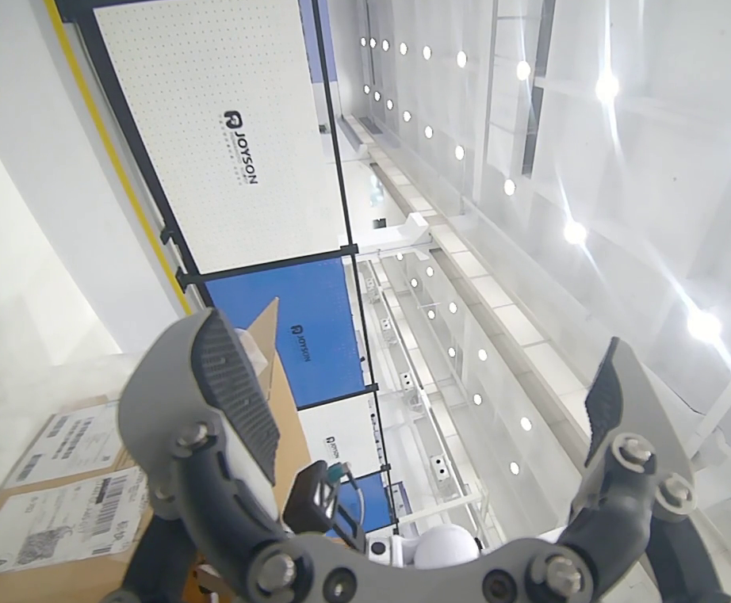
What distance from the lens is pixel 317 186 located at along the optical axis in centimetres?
246.7

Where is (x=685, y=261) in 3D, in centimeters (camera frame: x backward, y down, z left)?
(-391.1, -48.9, -369.2)

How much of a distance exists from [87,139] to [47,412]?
1.96 meters

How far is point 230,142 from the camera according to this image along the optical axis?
2.23 m

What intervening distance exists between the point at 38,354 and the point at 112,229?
1.81 metres

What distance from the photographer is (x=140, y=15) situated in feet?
6.05

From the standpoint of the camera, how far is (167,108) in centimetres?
208.3

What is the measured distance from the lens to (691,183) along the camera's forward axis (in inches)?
145.38

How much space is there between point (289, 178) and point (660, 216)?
4325mm

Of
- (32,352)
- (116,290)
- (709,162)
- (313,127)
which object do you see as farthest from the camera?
(709,162)

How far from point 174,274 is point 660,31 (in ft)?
17.45

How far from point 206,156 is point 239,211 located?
352 mm

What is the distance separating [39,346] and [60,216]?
58.46 inches

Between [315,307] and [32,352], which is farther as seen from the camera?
[315,307]

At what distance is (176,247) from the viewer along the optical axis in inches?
103.25

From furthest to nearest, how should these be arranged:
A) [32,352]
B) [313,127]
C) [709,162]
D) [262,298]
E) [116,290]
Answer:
[709,162]
[262,298]
[313,127]
[116,290]
[32,352]

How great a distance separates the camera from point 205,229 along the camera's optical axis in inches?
98.30

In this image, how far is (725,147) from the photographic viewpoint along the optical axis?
10.821ft

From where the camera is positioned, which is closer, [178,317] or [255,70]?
[255,70]

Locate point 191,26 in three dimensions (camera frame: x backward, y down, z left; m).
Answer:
(-1.895, -1.297, 0.825)

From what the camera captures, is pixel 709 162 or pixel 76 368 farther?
pixel 709 162

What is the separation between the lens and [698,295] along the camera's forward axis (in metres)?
3.83

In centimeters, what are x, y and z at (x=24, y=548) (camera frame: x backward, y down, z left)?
(-27.1, 17.4, 24.3)
